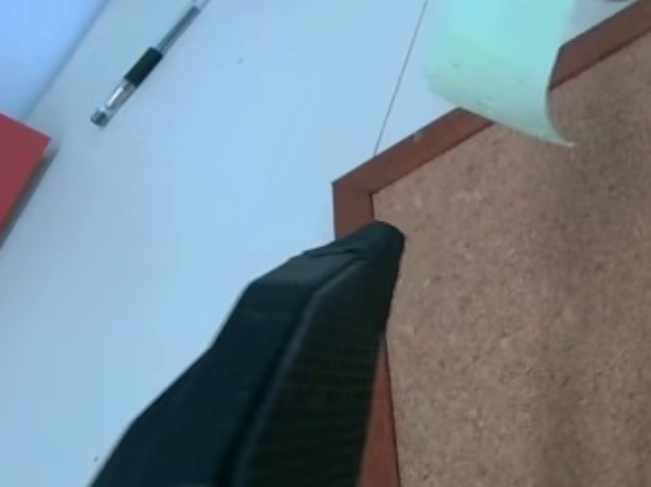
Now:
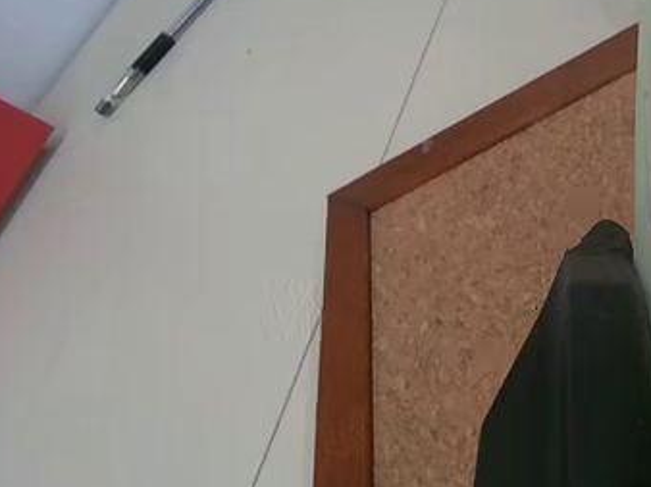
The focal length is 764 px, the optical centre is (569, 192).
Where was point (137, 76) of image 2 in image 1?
[129, 87]
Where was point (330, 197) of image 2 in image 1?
[334, 183]
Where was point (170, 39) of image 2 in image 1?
[158, 53]
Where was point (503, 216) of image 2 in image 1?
[488, 190]
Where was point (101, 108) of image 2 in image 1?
[96, 118]
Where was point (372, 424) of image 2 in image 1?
[388, 362]
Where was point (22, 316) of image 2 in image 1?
[39, 310]
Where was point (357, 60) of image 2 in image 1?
[345, 66]
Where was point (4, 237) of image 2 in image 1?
[10, 242]
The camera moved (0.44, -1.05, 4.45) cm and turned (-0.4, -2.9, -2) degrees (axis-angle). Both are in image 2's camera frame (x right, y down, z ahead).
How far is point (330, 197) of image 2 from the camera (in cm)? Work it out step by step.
In image 1: (334, 183)
Lens distortion: small
Corrected for the turn = (334, 183) rotated by (0.4, 2.9, 2) degrees = (376, 170)
Disparity in x = 376 - 330 = 46 px
Pixels from centre = 376 - 569 = -193 px
Depth = (focal length × move right - pixels from centre × move ahead) / disparity = (764 × 0.44 - (-193) × 4.45) / 46 = (336.16 - (-858.85)) / 46 = 1195.01 / 46 = 26.0 cm
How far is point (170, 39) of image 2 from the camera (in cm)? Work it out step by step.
In image 1: (158, 53)
Lens distortion: small
Corrected for the turn = (158, 53) rotated by (0.4, 2.9, 2) degrees = (211, 38)
Disparity in x = 211 - 170 = 41 px
Pixels from centre = 211 - 569 = -358 px
Depth = (focal length × move right - pixels from centre × move ahead) / disparity = (764 × 0.44 - (-358) × 4.45) / 41 = (336.16 - (-1593.1)) / 41 = 1929.26 / 41 = 47.1 cm
